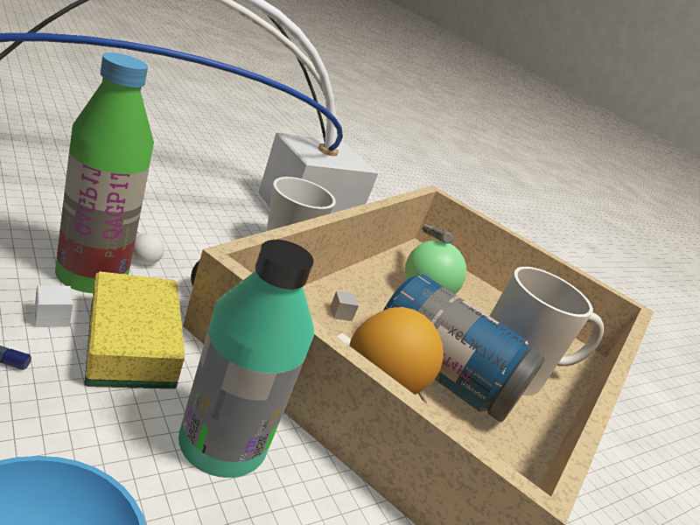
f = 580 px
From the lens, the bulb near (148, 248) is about 50cm away.
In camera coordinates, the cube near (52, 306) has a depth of 41cm.
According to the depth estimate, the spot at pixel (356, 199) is 70cm from the camera.
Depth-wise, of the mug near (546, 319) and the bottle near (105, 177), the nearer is the bottle.
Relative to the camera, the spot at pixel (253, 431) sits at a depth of 34cm.
